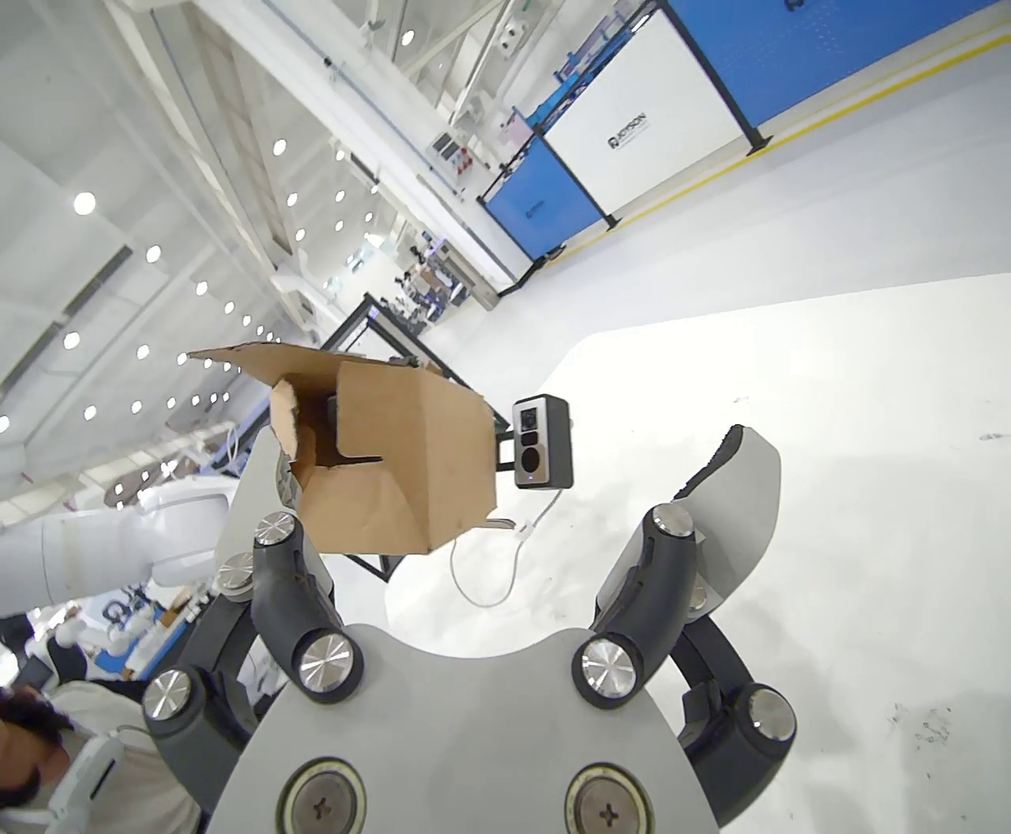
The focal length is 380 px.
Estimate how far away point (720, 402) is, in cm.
36.9
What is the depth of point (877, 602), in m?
0.19
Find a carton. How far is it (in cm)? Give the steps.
Position in the image: (386, 456)
Edge pixels: (338, 553), (346, 354)
Size in the image = √((346 − 338)² + (553 − 354)²) = 199 px
Real size ≈ 8.7 cm
Depth = focal length × real size / size in the image = 380 × 8.7 / 199 = 16.6 cm
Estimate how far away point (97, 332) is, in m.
3.80
